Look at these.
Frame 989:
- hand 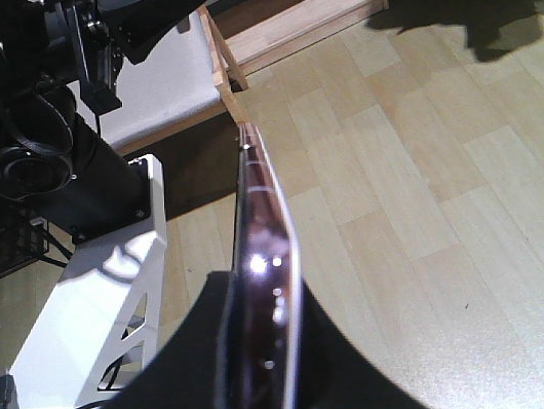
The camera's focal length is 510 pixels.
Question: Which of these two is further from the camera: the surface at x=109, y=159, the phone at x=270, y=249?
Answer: the surface at x=109, y=159

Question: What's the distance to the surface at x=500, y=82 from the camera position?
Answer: 1.387m

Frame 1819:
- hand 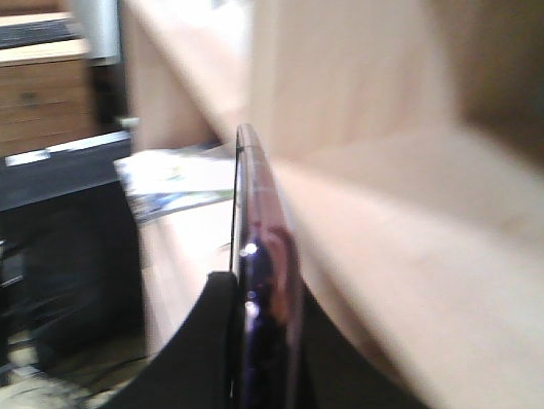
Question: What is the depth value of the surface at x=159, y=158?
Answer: 0.966m

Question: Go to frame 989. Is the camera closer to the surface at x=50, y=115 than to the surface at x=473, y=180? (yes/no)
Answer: yes

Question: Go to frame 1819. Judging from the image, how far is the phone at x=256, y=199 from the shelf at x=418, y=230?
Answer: 0.294m

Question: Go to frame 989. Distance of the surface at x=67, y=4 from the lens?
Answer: 0.329m

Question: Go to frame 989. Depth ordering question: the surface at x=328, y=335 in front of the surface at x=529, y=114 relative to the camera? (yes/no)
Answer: yes

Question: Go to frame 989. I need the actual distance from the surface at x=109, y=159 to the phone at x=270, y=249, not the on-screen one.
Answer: 0.382m

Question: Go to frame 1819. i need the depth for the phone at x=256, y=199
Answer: 0.100m

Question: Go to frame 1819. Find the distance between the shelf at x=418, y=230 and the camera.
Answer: 0.372m

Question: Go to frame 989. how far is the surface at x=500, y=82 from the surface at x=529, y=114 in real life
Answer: 0.131m

